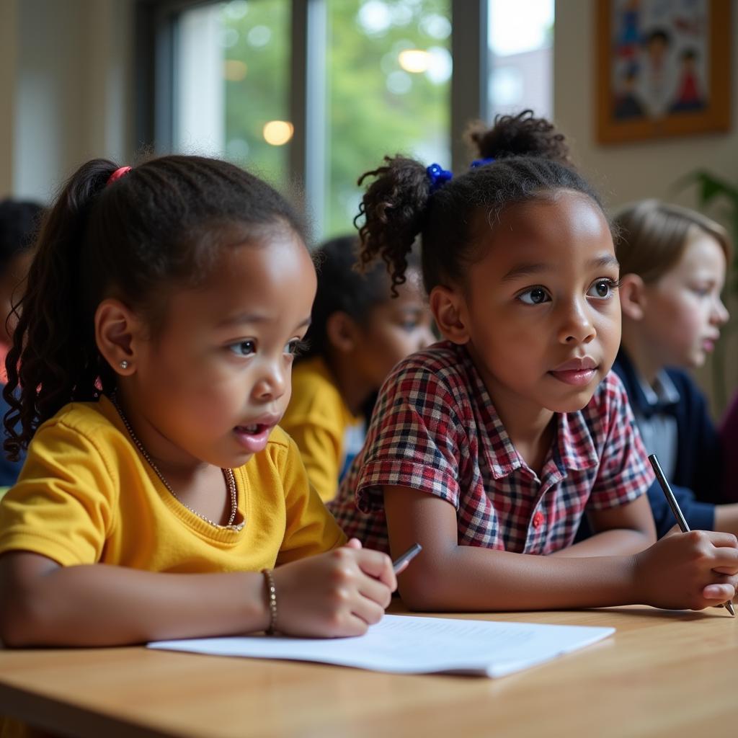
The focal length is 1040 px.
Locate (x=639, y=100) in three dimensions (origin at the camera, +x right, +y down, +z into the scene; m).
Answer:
(0.79, -0.78, 3.02)

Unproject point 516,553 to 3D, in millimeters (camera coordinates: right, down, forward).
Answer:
(159, 199, 1121)

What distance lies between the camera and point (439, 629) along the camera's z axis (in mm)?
880

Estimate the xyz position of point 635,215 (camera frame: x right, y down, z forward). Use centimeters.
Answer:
(54, -31, 211)

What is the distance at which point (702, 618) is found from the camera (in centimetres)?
96

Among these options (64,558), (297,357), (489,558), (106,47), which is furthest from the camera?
(106,47)

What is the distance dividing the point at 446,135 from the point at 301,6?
102cm

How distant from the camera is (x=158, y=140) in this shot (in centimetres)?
496

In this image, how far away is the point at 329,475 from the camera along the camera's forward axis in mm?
2033

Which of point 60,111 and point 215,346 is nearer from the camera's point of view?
point 215,346

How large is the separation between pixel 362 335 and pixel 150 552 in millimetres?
1472

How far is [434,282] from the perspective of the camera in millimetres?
1319

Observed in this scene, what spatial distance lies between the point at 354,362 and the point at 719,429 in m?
0.81

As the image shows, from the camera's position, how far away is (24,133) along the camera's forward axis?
4895 millimetres

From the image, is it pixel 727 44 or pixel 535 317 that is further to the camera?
pixel 727 44

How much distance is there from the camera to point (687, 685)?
2.25ft

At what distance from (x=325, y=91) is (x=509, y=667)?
3.91 meters

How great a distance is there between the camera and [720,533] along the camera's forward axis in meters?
1.02

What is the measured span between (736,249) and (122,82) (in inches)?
131

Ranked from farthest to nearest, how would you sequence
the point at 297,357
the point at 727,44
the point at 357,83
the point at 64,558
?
the point at 357,83
the point at 727,44
the point at 297,357
the point at 64,558

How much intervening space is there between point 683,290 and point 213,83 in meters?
3.37

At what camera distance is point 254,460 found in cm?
110
